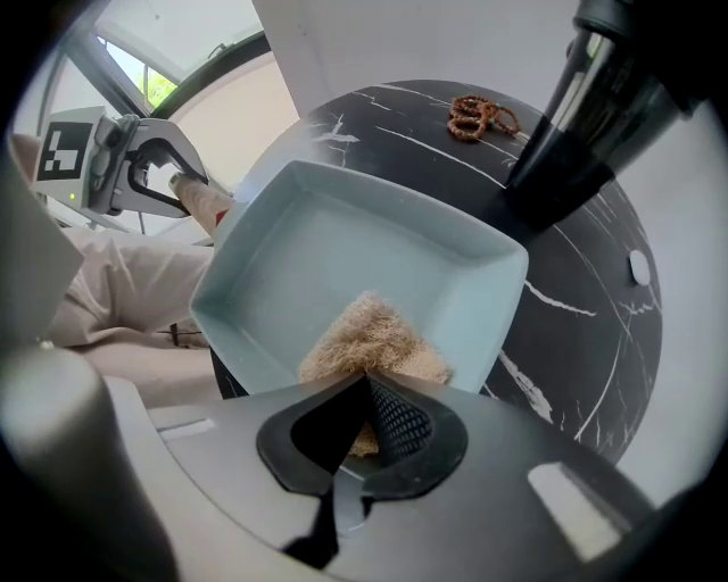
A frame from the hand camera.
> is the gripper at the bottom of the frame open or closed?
Closed or nearly closed
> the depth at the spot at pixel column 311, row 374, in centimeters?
10.9 centimeters
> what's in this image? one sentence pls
A wrist-camera view of a gripper at a light blue-green square dish with a tan fibrous piece in it, on a round black marble-patterned table with brown beaded bracelets and a dark cylindrical object, while another gripper device is visible at the left.
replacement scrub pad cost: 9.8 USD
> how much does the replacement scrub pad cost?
The replacement scrub pad costs 9.8 USD.
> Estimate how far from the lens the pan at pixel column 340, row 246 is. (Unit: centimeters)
13.5 centimeters
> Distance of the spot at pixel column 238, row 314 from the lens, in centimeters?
13.1 centimeters
